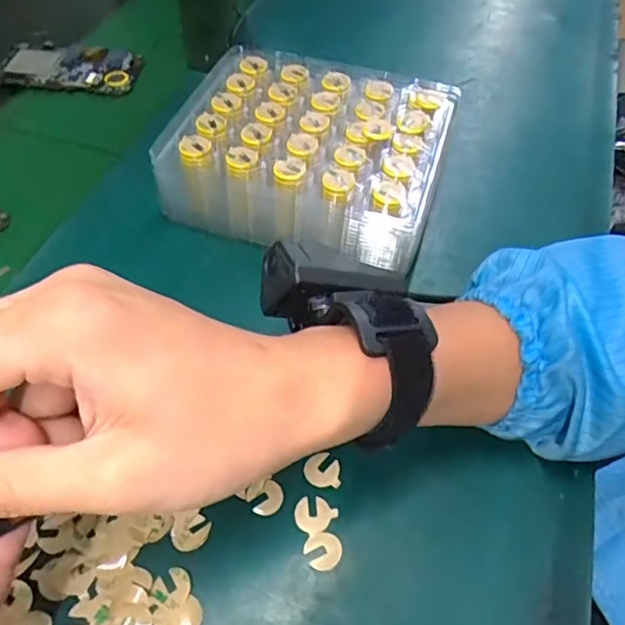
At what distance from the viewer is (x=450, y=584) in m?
0.270

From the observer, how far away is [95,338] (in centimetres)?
17.4

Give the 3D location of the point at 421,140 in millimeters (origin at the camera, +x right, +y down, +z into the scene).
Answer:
(70, -110, 373)

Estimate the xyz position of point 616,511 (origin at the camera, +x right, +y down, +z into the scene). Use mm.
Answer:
(229, 150, 439)

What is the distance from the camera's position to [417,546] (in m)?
0.280

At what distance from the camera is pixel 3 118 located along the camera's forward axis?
46.9cm

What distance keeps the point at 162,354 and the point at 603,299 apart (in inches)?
8.33

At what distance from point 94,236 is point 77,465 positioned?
24.4cm

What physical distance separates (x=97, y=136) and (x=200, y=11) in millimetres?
128

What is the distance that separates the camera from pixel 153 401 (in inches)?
7.06

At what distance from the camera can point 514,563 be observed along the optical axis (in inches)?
10.87

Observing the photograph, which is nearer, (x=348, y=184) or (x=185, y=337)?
(x=185, y=337)

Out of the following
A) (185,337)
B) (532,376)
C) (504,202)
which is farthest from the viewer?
(504,202)

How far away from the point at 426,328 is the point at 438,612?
0.131 m

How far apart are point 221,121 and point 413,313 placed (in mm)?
209

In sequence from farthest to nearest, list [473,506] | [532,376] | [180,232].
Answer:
[180,232] → [473,506] → [532,376]

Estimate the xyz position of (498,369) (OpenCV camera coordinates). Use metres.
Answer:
(0.079, 0.024, 0.248)

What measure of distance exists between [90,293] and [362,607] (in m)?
0.185

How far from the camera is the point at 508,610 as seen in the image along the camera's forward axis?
0.859 feet

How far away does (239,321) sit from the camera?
383 millimetres

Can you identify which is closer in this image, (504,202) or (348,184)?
(348,184)

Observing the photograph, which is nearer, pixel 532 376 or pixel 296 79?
pixel 532 376

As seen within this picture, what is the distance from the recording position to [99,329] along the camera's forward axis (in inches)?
6.86
